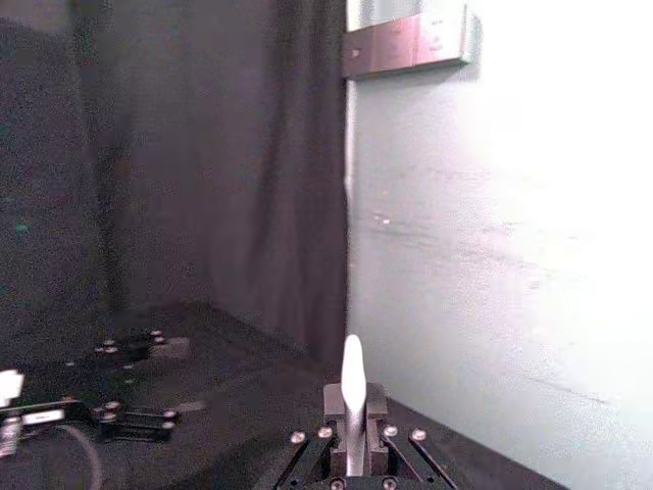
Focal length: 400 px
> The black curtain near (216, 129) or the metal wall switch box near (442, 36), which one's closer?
Pretty sure it's the metal wall switch box.
